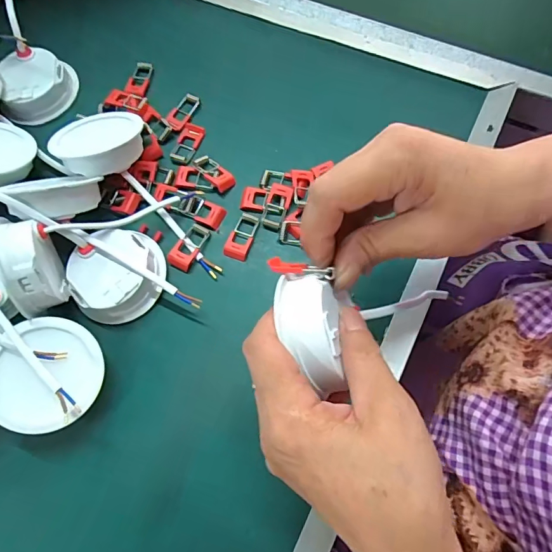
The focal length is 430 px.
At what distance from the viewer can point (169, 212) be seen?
0.344 m

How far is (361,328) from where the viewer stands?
219 mm

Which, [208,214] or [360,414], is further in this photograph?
[208,214]

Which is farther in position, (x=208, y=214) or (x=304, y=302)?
(x=208, y=214)

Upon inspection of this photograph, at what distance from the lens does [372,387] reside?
193mm

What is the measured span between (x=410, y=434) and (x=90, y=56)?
0.423 metres

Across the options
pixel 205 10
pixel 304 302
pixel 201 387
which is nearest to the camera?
pixel 304 302

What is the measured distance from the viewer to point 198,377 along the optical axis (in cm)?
31.0

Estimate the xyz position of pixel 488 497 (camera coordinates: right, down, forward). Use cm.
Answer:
(13.9, 14.5, 28.5)

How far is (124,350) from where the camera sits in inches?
12.43

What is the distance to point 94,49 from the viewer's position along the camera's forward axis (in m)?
0.411

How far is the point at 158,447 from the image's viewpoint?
0.969 feet

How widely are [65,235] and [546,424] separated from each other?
317mm

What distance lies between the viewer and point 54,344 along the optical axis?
0.285 metres

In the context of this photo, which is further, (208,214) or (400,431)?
(208,214)

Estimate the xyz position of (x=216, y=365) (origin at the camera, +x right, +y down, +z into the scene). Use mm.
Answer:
(-43, 64, 313)

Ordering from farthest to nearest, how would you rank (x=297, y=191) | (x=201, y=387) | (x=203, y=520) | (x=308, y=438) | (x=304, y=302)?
(x=297, y=191)
(x=201, y=387)
(x=203, y=520)
(x=304, y=302)
(x=308, y=438)

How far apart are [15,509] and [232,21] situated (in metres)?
0.441

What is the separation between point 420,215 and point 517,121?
28.3cm

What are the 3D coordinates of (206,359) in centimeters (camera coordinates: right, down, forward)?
(-5.0, 6.0, 31.3)

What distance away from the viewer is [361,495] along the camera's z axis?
0.562 ft

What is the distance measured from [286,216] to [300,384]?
17.4 cm
